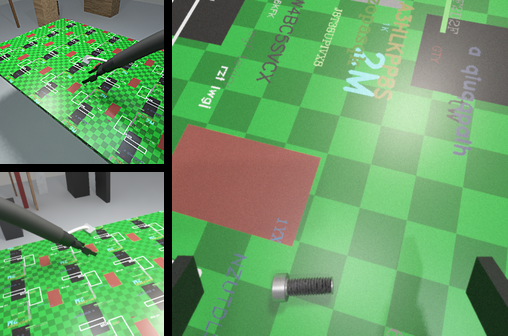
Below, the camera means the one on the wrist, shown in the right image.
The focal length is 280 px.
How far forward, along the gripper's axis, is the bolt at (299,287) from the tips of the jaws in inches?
0.7 inches
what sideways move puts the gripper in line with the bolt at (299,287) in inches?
left 0.7 inches
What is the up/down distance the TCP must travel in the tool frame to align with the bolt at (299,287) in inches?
down 1.2 inches
